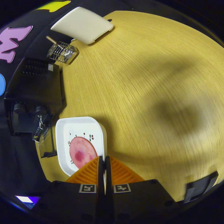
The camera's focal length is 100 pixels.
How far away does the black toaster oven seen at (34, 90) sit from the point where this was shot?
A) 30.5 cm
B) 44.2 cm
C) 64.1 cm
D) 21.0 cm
D
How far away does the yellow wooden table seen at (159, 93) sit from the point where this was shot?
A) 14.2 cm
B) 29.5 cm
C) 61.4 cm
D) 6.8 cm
A
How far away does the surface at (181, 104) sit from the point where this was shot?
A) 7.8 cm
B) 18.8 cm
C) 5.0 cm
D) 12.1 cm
D
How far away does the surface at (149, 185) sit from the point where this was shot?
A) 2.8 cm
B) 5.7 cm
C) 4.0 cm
B
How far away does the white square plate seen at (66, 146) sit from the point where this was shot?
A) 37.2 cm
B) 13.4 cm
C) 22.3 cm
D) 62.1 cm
C
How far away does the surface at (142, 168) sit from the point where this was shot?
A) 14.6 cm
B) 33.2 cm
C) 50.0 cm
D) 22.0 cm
A
